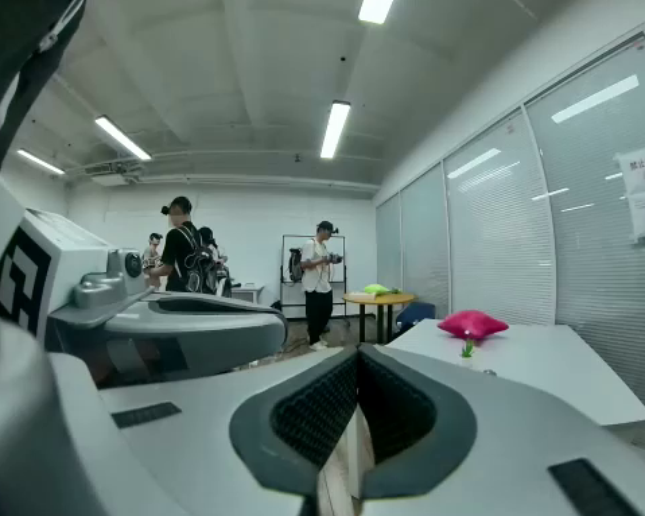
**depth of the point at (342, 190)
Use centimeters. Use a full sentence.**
The point at (342, 190) is at a depth of 413.1 cm.

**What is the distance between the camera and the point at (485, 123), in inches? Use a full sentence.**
The point at (485, 123) lies at roughly 49.8 in from the camera.

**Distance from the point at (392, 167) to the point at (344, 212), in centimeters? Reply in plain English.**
Straight-line distance, the point at (344, 212) to the point at (392, 167): 133.2 cm.

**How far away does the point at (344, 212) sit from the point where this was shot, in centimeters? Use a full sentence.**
The point at (344, 212) lies at roughly 409.0 cm from the camera.

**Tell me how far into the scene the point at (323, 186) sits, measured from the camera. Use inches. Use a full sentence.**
The point at (323, 186) sits 151.2 in from the camera.

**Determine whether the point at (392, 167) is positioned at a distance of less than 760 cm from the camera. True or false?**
True.

